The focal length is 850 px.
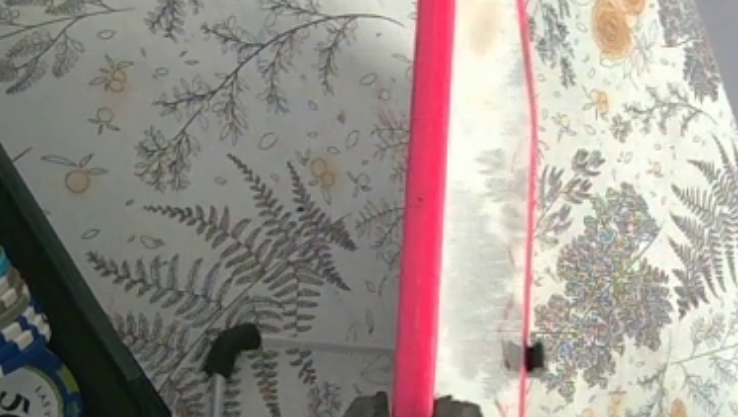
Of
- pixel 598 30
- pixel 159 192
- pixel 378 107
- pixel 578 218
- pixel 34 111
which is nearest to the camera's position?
pixel 34 111

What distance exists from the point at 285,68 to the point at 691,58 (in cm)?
34.4

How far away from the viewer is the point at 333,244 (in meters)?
0.376

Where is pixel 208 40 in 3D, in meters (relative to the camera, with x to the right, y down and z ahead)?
(-0.063, -0.066, 0.356)

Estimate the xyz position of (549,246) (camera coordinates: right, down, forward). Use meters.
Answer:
(0.101, 0.021, 0.468)

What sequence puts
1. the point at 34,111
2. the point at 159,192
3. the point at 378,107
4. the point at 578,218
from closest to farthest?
the point at 34,111
the point at 159,192
the point at 378,107
the point at 578,218

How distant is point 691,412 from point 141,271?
38.0 centimetres

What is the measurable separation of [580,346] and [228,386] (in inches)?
8.78

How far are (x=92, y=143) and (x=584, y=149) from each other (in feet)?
0.962

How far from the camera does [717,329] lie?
1.865 feet

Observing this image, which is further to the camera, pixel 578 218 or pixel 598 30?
pixel 598 30

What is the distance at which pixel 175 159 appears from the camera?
33.7 centimetres

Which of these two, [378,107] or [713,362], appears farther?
[713,362]

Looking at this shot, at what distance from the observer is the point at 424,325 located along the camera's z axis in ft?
0.386

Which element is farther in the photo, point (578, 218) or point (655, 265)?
point (655, 265)

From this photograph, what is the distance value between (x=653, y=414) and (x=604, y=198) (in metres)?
0.138

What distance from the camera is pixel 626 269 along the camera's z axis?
1.673ft

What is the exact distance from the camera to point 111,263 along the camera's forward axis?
0.314 meters

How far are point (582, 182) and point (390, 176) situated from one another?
0.483 ft

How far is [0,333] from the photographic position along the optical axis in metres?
0.225

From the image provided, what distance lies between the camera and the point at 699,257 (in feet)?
1.860

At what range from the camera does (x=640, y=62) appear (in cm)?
55.4

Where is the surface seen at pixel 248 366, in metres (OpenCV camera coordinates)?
(-0.048, 0.064, 0.340)
